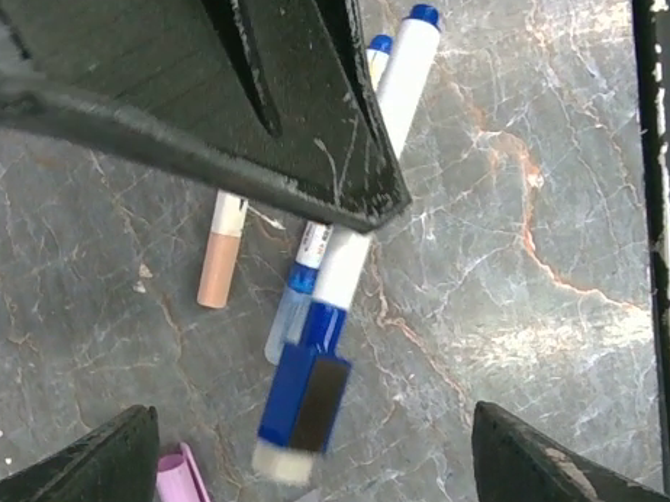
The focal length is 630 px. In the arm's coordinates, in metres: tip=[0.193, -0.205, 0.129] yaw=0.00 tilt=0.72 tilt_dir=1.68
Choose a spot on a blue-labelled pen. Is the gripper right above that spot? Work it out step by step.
Blue-labelled pen: at (313, 373)
Going straight down, the gripper lands at: (313, 418)
Gap right in the image ≈ 0.002 m
Gap up in the image ≈ 0.014 m
Image right, in the arm's axes = (cos(yaw), sin(yaw)) = (cos(0.00), sin(0.00)) = (1.000, 0.000)
Image up, in the arm's axes = (-sin(yaw), cos(yaw)) = (0.000, 1.000)
Move = gap right × image right + gap up × image up = 0.002 × (1.000, 0.000) + 0.014 × (0.000, 1.000) = (0.002, 0.014) m
Target = tip + move = (0.193, -0.205) + (0.002, 0.014) = (0.195, -0.191) m
Length of the move = √(0.002² + 0.014²) = 0.014 m
Lined up (within 0.02 m)? 0.014 < 0.02, so yes
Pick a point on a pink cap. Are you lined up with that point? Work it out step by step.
Pink cap: at (182, 486)
Going straight down, the gripper lands at: (313, 418)
Gap right in the image ≈ -0.066 m
Gap up in the image ≈ -0.061 m
Image right, in the arm's axes = (cos(yaw), sin(yaw)) = (cos(0.00), sin(0.00)) = (1.000, 0.000)
Image up, in the arm's axes = (-sin(yaw), cos(yaw)) = (0.000, 1.000)
Move = gap right × image right + gap up × image up = -0.066 × (1.000, 0.000) + (-0.061) × (0.000, 1.000) = (-0.066, -0.061) m
Target = tip + move = (0.193, -0.205) + (-0.066, -0.061) = (0.127, -0.266) m
Length of the move = √((-0.066)² + (-0.061)²) = 0.090 m
Lined up (within 0.02 m)? 0.090 ≥ 0.02, so no
